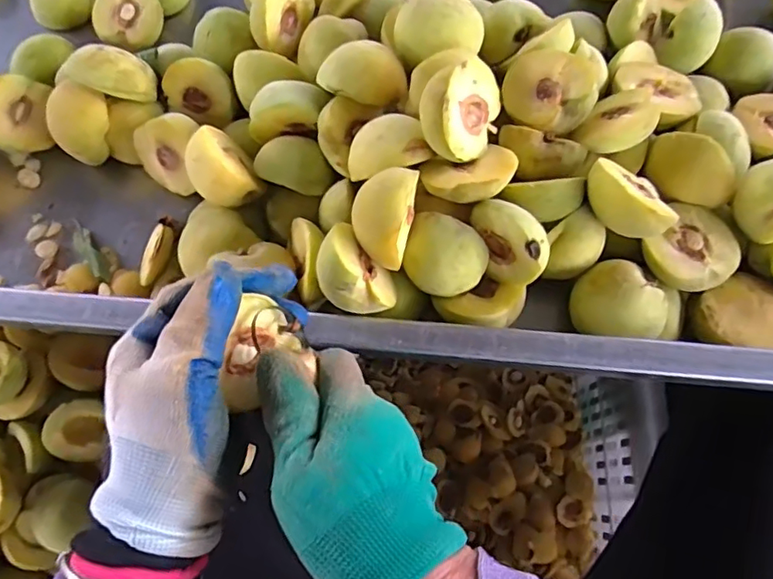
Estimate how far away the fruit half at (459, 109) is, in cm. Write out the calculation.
Endpoints: (467, 57), (467, 162)
Physical span ≈ 6.2 cm
Span in the image = 162 − 57 = 105 px
Focal length ≈ 560 px
Depth = focal length × physical span / span in the image = 560 × 6.2 / 105 = 33.1 cm
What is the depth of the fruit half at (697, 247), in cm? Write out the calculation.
Endpoints: (669, 205), (741, 259)
Physical span ≈ 5.9 cm
Span in the image = √((741 − 669)² + (259 − 205)²) = 90 px
Depth = focal length × physical span / span in the image = 560 × 5.9 / 90 = 36.7 cm
